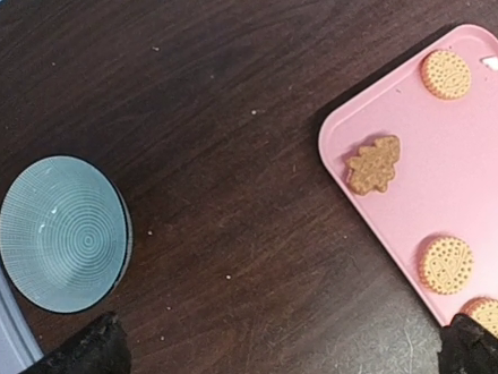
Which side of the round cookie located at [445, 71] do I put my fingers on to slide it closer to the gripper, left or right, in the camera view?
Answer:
Right
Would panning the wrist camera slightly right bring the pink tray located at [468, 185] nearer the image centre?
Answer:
Yes
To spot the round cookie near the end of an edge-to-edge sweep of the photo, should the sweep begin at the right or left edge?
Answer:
Left
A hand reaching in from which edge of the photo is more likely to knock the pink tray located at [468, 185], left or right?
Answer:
Right
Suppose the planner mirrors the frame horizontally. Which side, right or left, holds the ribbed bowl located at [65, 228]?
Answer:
Right
